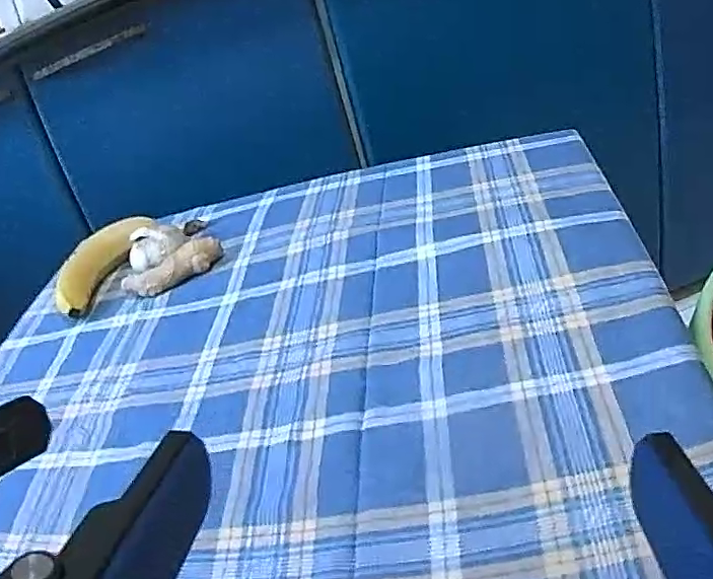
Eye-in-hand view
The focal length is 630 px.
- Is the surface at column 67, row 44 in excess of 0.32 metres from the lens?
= yes
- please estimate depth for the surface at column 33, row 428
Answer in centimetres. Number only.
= 17.7
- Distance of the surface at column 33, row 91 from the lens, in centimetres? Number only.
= 68.4
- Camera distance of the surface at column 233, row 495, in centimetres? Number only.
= 31.4
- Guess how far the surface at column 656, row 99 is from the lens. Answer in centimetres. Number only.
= 85.1
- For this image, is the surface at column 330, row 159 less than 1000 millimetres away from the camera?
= yes
